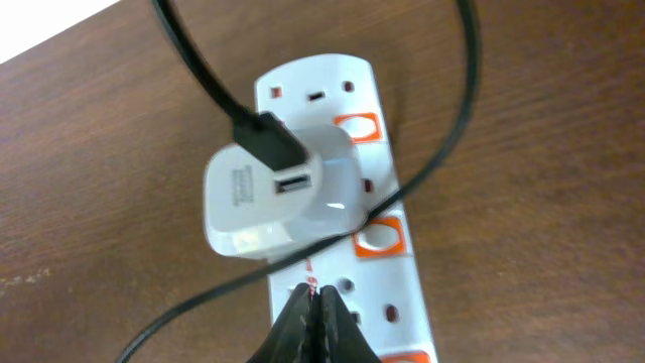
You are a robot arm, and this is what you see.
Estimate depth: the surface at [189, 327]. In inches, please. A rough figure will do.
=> 7 inches
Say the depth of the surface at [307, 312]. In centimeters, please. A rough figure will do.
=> 8 centimeters
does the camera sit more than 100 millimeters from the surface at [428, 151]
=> Yes
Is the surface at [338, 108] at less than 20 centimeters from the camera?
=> Yes
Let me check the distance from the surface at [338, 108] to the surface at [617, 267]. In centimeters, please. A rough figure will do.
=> 14 centimeters
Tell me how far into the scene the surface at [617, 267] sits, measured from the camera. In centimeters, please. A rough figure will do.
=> 13 centimeters
